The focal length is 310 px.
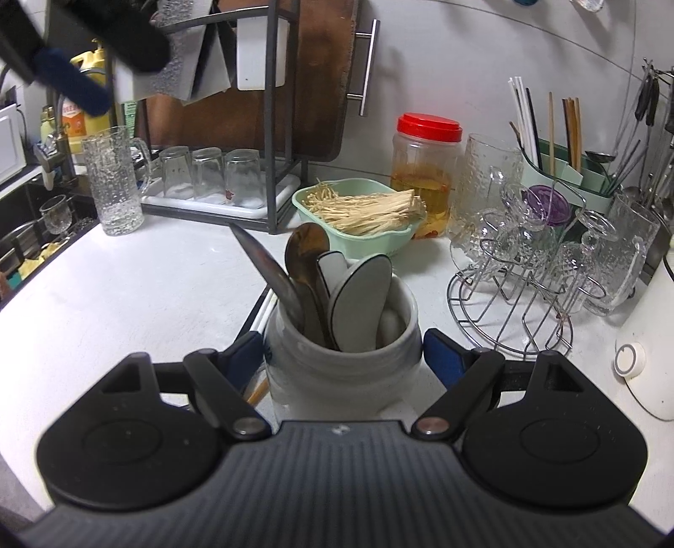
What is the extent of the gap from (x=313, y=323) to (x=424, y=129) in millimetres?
326

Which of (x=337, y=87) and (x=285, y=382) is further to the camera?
(x=337, y=87)

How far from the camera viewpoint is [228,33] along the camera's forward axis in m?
0.295

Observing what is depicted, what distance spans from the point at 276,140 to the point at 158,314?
0.940 ft

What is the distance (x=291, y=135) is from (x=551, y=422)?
431 mm

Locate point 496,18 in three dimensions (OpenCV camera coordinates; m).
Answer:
(0.229, -0.354, 0.313)

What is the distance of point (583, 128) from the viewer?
0.359m

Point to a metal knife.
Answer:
(266,270)

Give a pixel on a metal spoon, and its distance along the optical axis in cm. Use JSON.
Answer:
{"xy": [308, 249], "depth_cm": 13.7}

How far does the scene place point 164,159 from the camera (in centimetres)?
44.0

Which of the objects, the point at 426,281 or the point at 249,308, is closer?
the point at 249,308

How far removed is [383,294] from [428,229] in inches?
12.40

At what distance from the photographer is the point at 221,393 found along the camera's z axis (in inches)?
2.66

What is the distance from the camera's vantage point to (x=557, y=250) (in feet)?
0.914

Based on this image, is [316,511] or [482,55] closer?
[316,511]

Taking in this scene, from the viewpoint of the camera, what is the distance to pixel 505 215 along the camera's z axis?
29.0 centimetres

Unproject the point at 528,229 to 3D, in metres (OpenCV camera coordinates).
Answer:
(0.192, -0.029, 0.278)

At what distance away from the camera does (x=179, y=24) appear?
268 mm

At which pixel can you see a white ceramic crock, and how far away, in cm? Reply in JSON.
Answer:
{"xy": [341, 358], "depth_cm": 11.1}

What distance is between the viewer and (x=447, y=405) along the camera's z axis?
0.063 metres
